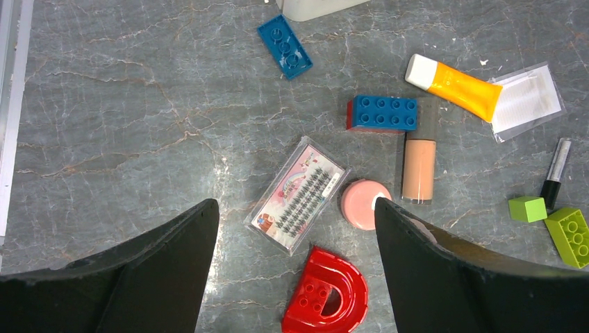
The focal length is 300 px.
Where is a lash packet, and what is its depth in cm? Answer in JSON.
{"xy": [299, 194], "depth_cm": 33.3}
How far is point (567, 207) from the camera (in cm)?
37.4
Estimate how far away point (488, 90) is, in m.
0.345
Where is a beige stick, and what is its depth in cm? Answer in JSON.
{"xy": [419, 166], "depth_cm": 32.3}
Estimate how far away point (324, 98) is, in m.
0.337
